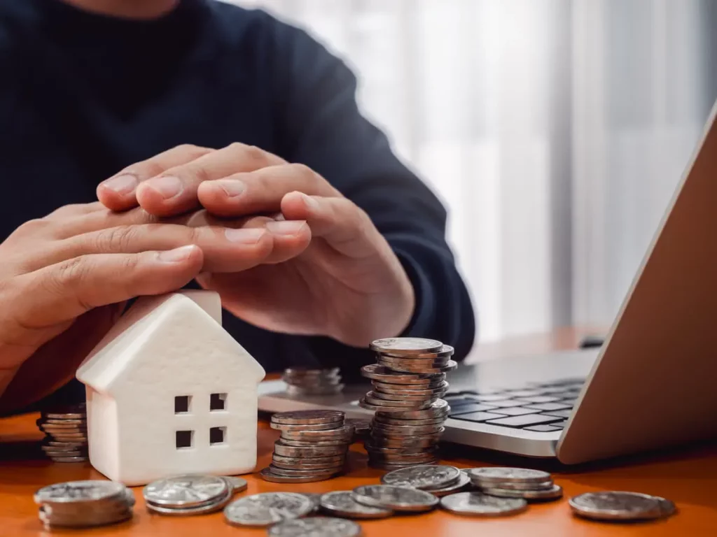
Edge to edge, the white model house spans 5.7 centimeters.
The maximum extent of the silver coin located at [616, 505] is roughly 2.5 centimeters.
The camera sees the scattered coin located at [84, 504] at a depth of 35.3 centimeters.
